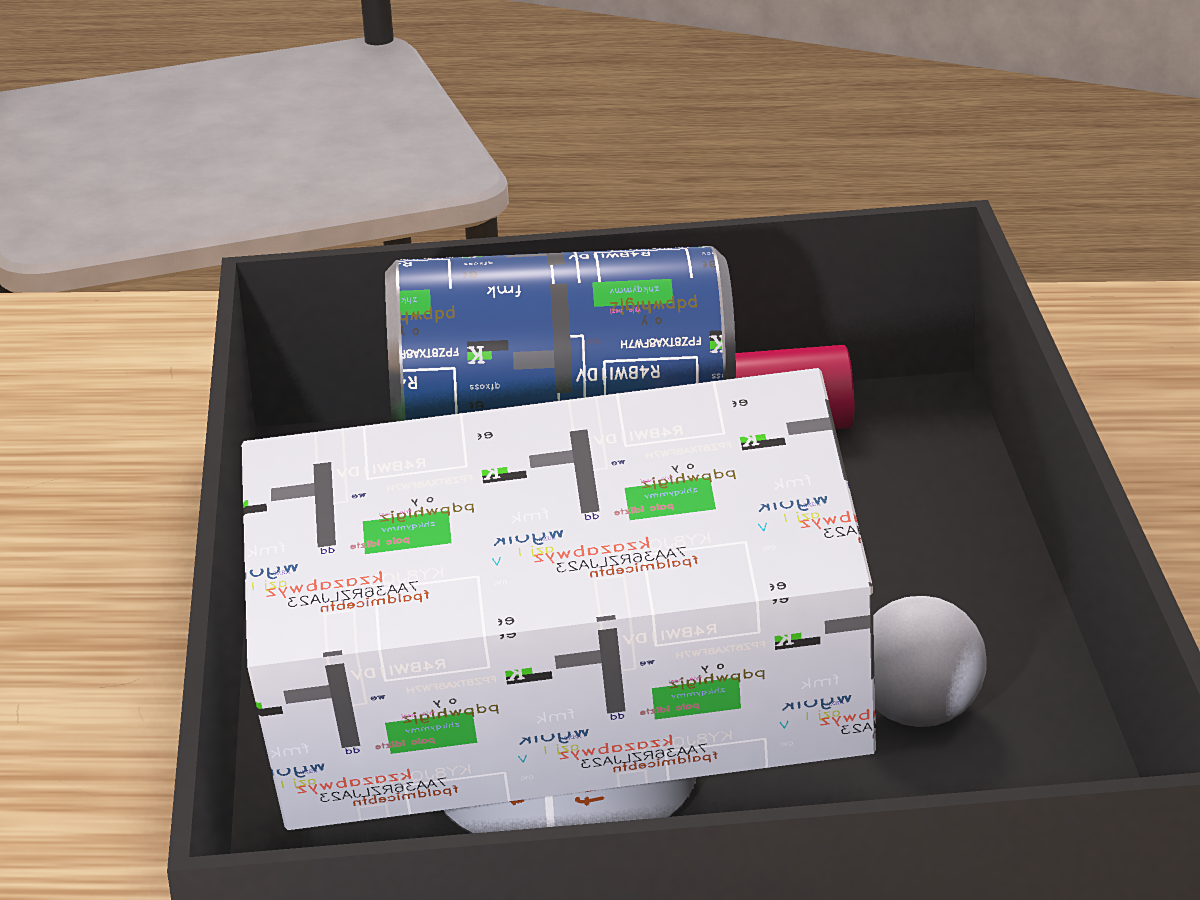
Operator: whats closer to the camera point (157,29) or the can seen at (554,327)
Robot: can seen at (554,327)
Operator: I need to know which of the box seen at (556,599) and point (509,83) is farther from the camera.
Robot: point (509,83)
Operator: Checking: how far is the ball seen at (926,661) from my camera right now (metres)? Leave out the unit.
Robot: 0.958
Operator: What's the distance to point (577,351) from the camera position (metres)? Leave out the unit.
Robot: 1.049
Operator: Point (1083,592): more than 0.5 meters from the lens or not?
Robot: Yes
